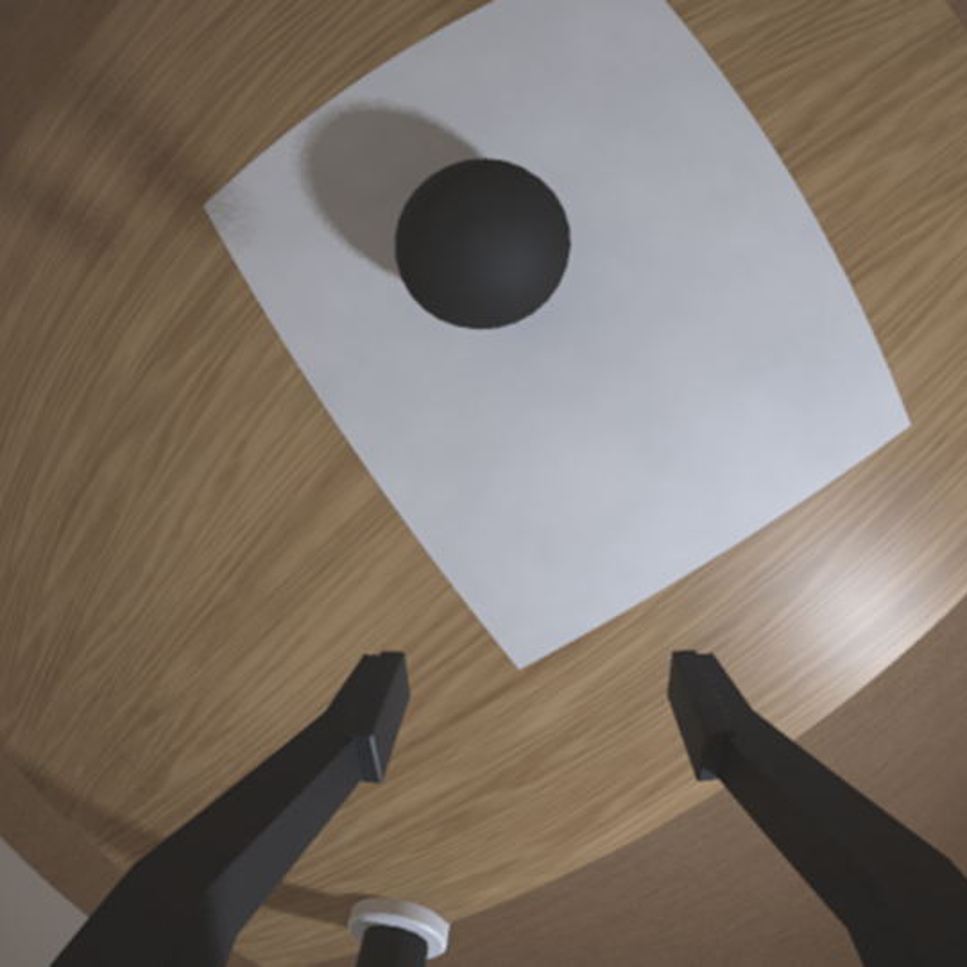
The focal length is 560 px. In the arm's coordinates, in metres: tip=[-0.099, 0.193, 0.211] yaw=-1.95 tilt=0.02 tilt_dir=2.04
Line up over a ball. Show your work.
Ball: pixel (482, 244)
Spot straight below the gripper: (541, 487)
Gap right in the image: about -0.020 m
Gap up in the image: about 0.108 m
Image right, in the arm's axes = (cos(yaw), sin(yaw)) = (cos(-1.95), sin(-1.95)) = (-0.370, -0.929)
Image up, in the arm's axes = (-sin(yaw), cos(yaw)) = (0.929, -0.370)
Move = gap right * image right + gap up * image up = -0.020 * (-0.370, -0.929) + 0.108 * (0.929, -0.370) = (0.108, -0.021) m
Target = tip + move = (-0.099, 0.193) + (0.108, -0.021) = (0.009, 0.172) m
Distance to move = sqrt(0.108^2 + (-0.021)^2) = 0.110 m
Lined up to begin with (within 0.02 m)? 0.110 >= 0.02, so no
